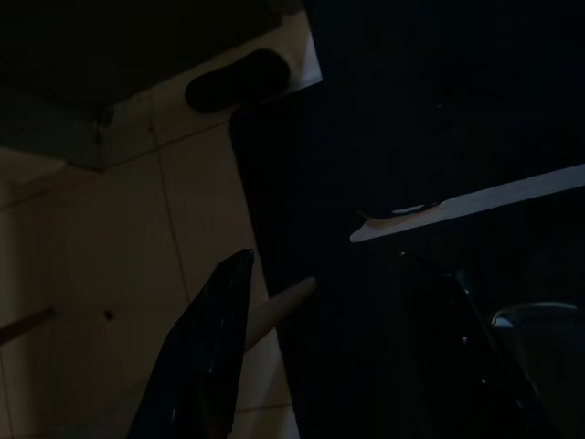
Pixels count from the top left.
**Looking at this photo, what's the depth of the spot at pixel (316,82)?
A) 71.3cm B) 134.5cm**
A

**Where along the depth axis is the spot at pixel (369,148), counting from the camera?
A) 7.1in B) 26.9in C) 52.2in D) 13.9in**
B

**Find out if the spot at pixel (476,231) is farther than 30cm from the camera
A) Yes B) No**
A

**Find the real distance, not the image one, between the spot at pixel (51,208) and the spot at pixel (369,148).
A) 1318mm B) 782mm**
B

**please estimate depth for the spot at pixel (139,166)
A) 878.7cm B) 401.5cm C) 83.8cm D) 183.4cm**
C

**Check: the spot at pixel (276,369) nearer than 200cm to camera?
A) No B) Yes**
B

